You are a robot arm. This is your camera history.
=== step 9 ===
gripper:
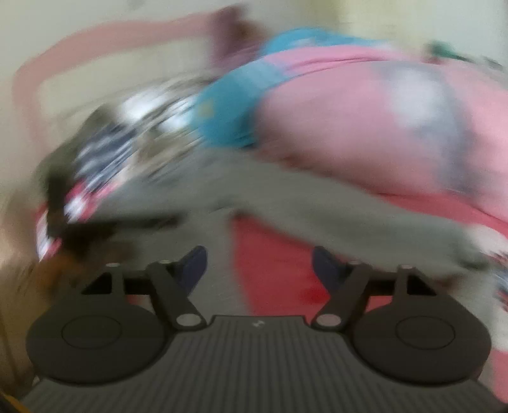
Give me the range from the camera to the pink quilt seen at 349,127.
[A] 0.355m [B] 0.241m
[A]
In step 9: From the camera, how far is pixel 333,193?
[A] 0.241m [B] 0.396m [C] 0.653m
[B]
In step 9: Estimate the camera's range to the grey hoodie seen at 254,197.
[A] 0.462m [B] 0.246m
[A]
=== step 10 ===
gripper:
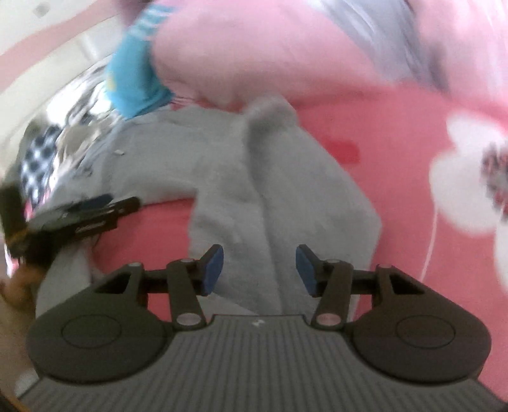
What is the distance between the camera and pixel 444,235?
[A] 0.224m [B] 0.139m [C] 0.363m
[B]
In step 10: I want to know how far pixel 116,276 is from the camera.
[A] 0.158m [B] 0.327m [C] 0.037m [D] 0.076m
[D]
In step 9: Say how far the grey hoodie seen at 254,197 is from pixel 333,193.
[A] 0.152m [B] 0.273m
[A]
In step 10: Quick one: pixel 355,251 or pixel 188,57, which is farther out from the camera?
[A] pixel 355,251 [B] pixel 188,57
[B]
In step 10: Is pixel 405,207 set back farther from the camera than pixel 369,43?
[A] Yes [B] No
[B]
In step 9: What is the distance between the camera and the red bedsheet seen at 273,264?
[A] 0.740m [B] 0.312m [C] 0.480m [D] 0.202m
[B]
